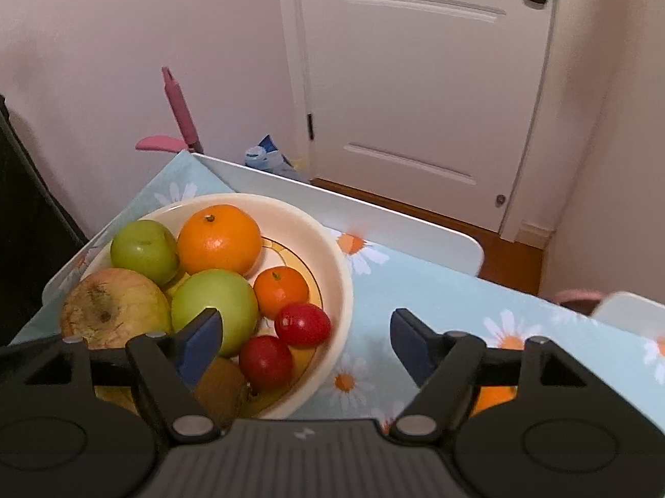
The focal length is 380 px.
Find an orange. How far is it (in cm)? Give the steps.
Location: (220, 237)
Opposite edges: (177, 240), (262, 240)
Span in pixels = 262 - 177 = 85 px
Actual span ~ 6.1 cm
Depth = focal length * actual span / span in pixels = 380 * 6.1 / 85 = 27.3 cm
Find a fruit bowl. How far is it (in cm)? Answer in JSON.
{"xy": [296, 242], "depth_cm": 28.9}
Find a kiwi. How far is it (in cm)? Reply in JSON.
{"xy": [220, 391], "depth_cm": 18.5}
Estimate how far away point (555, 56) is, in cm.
77.3
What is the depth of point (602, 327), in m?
0.21
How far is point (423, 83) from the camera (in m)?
1.06
